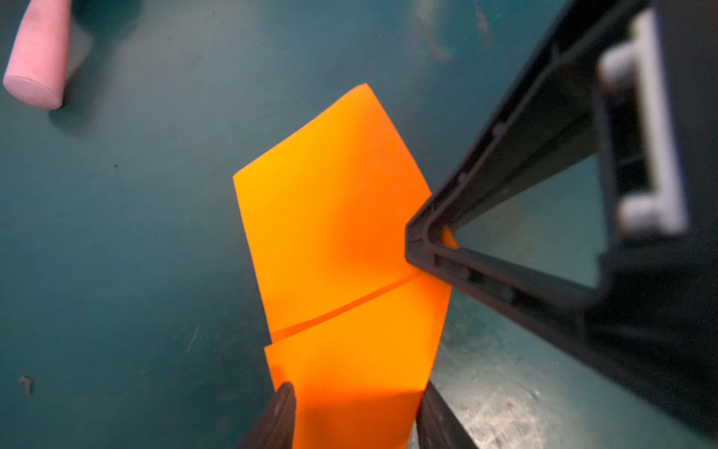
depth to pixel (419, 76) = 18.4cm
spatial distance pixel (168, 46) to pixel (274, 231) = 18.7cm
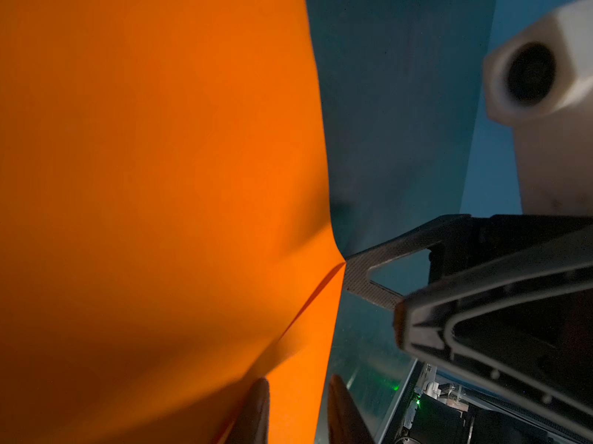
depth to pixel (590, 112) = 8.7cm
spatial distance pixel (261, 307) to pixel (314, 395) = 7.0cm
